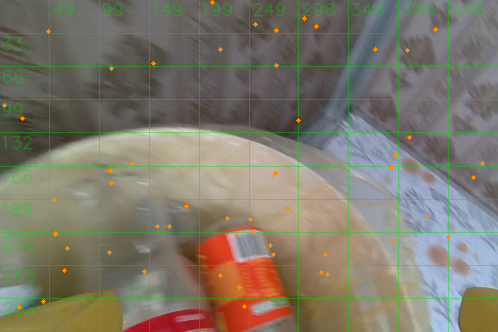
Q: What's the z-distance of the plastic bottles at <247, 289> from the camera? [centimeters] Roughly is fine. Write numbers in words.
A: twenty-five centimetres
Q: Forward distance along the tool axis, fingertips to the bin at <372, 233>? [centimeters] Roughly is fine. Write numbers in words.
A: eleven centimetres
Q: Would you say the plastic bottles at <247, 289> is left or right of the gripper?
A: left
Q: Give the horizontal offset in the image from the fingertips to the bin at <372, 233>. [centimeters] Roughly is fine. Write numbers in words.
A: six centimetres to the right
